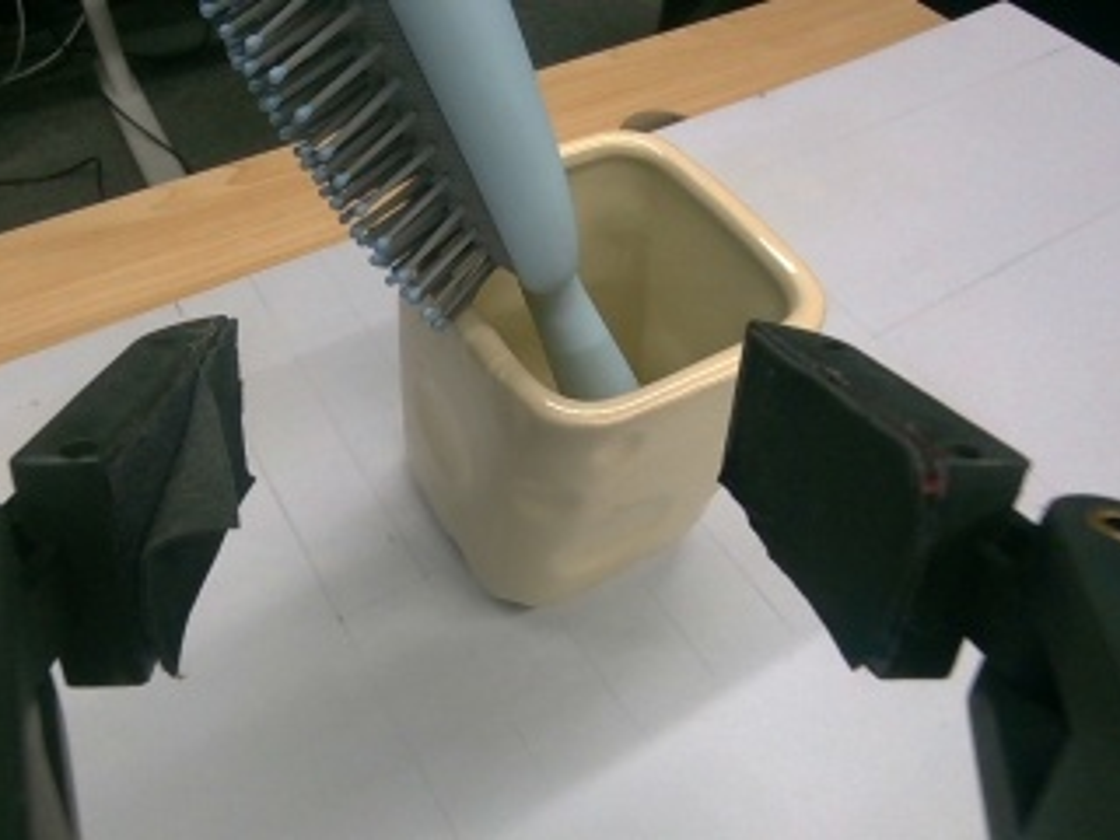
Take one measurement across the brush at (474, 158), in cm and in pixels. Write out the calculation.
Physical size ~ 3.7 cm
Edges: (356, 237), (545, 111)
Size in the image = sqrt((545 - 356)**2 + (237 - 111)**2) = 227 px
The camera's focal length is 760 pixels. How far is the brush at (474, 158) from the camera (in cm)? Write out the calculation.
Depth = focal length * physical size / size in the image = 760 * 3.7 / 227 = 12.4 cm
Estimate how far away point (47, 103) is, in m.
1.494
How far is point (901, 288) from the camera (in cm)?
32.6
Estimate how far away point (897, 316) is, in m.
0.317
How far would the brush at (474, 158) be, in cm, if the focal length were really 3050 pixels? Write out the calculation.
Depth = focal length * physical size / size in the image = 3050 * 3.7 / 227 = 49.7 cm
